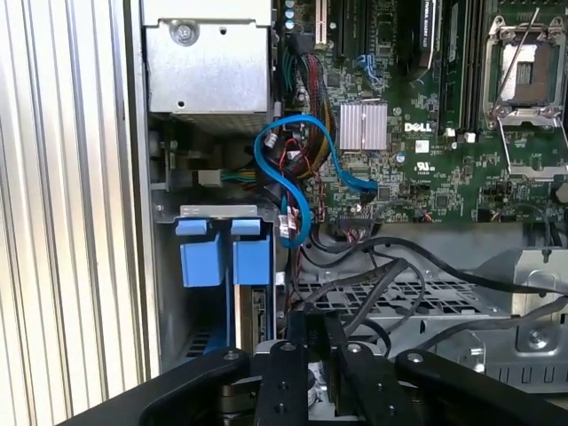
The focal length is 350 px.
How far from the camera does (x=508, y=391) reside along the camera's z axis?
0.269ft

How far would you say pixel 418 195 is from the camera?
343 mm

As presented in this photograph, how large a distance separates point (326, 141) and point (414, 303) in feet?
0.49

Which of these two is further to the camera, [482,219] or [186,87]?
[482,219]

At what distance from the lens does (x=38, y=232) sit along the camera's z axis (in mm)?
348

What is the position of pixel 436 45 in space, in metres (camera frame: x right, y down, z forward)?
(0.113, -0.128, 0.258)

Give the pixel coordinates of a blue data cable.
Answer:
(297, 190)

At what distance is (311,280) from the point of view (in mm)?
355

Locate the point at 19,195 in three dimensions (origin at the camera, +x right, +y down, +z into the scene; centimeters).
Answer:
(-26.0, -2.2, 34.2)

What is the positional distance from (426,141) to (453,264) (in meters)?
0.13

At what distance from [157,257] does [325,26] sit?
241mm

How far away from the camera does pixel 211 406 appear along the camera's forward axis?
99mm

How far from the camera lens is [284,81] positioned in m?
0.30

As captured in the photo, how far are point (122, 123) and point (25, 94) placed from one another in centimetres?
9.3

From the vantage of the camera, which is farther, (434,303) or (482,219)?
(482,219)

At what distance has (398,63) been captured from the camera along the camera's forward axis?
1.000 feet

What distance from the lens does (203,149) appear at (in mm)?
268

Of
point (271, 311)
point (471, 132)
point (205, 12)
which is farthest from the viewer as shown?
point (471, 132)
